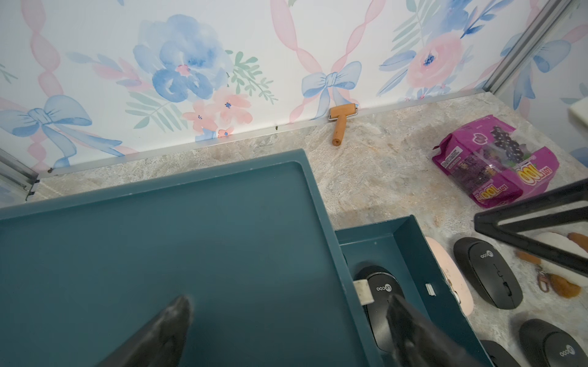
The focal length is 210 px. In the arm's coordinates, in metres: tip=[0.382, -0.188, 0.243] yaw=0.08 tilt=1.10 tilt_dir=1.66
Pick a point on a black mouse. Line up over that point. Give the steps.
Black mouse: pixel (484, 268)
Where the gripper would land: (290, 305)
Gap right in the image ≈ 0.279 m
Gap up in the image ≈ 0.070 m
Image right, in the arm's axes = (cos(yaw), sin(yaw)) = (cos(0.08), sin(0.08)) = (0.997, 0.080)
Image up, in the arm's axes = (-sin(yaw), cos(yaw)) = (-0.080, 0.997)
Move = gap right × image right + gap up × image up = 0.279 × (0.997, 0.080) + 0.070 × (-0.080, 0.997) = (0.273, 0.092) m
Goal = tip + move = (0.382, -0.188) + (0.273, 0.092) = (0.655, -0.096) m
Distance to move = √(0.273² + 0.092²) = 0.288 m
Lined up to begin with (within 0.02 m)? 0.288 ≥ 0.02, so no
